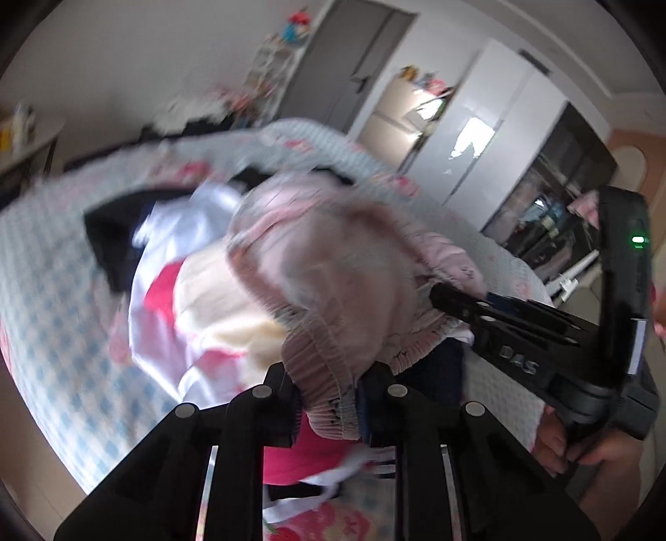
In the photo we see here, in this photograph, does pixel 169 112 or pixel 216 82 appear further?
pixel 216 82

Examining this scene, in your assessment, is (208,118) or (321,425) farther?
(208,118)

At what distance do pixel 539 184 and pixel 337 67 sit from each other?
218.1 centimetres

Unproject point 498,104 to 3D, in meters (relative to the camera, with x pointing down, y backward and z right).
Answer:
(-1.383, -1.379, 1.376)

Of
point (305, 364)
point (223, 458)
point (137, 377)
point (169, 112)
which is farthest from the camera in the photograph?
point (169, 112)

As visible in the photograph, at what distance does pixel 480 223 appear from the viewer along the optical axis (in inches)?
74.01

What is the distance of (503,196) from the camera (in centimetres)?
170.2

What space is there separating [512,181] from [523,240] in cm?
54.2

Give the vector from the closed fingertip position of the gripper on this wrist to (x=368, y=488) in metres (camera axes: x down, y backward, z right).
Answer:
(0.233, -0.108, 0.052)

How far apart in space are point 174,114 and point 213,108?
1.205 ft

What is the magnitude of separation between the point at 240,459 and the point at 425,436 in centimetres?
4.9

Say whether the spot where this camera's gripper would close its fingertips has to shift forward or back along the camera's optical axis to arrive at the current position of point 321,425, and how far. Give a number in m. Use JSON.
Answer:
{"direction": "back", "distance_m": 0.031}

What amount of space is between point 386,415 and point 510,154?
7.581 ft

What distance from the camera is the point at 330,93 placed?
2.088 meters

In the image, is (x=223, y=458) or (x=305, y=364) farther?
(x=305, y=364)

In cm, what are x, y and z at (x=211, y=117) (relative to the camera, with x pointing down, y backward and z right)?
(-120.2, -153.3, -88.5)

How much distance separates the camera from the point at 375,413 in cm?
7.4

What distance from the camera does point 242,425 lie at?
0.204 ft

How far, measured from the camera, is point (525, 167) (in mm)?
1521

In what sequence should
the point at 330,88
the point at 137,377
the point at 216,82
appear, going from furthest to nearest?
the point at 330,88
the point at 216,82
the point at 137,377

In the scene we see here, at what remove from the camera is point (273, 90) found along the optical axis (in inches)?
85.82

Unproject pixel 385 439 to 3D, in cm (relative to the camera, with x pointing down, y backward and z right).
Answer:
(5.1, -6.7, 1.8)

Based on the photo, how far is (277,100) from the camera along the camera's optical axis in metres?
2.264

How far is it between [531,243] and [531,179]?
0.566 meters

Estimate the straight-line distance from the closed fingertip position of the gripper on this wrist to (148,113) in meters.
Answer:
2.020

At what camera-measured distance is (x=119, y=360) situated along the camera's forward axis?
215mm

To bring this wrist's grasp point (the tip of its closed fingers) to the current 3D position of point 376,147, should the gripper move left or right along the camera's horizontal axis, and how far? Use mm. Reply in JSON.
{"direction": "right", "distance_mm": 409}
